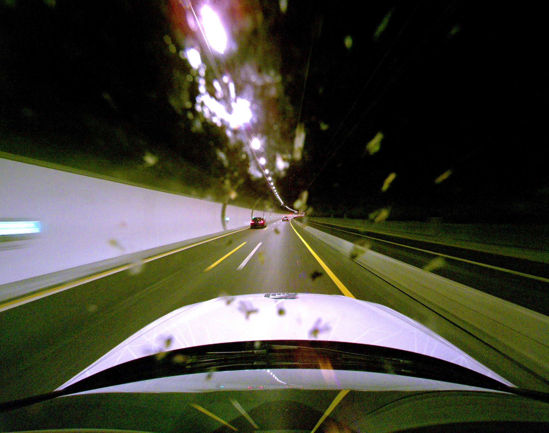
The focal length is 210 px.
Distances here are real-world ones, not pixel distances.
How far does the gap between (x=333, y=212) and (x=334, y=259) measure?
35947 mm

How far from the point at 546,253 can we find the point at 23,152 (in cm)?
1583

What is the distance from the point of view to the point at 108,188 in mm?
8009

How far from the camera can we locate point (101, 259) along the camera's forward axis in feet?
24.9

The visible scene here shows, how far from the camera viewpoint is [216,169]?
1631 cm

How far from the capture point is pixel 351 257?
699cm

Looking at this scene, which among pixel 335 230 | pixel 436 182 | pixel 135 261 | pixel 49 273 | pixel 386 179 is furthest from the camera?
pixel 335 230

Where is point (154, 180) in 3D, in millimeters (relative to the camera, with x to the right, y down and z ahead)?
(-6312, -1775, 10491)

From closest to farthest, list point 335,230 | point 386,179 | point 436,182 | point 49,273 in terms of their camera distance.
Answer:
point 49,273 < point 436,182 < point 386,179 < point 335,230

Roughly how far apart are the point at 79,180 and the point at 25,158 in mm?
1581

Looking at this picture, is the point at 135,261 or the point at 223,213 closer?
the point at 135,261

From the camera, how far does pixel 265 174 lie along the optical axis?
1079 inches

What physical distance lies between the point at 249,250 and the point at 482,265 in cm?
789

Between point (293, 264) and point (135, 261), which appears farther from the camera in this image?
point (135, 261)

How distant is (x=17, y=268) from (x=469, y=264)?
1223 centimetres

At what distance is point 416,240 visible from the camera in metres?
11.8

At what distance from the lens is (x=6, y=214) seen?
16.9ft

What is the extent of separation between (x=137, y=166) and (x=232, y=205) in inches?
707

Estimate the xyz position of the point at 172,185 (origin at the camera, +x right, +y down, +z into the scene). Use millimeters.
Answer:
(-6275, -1759, 12155)

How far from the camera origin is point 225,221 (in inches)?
970

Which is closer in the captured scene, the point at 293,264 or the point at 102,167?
the point at 293,264

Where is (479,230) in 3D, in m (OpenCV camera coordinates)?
(9.95, 0.74, 10.18)

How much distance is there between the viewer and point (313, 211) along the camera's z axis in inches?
2929
